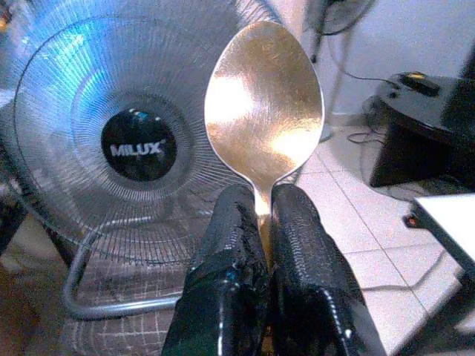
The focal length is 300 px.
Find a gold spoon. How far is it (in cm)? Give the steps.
Position in the image: (263, 104)
Edge pixels: (205, 121), (306, 159)
Size in pixels = √((306 − 205)² + (159 − 121)²) = 108 px
True size ≈ 4.1 cm
Depth = focal length × true size / size in pixels = 300 × 4.1 / 108 = 11.4 cm
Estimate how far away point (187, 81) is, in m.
0.327
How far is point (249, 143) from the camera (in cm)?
11.3
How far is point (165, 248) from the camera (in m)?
0.420
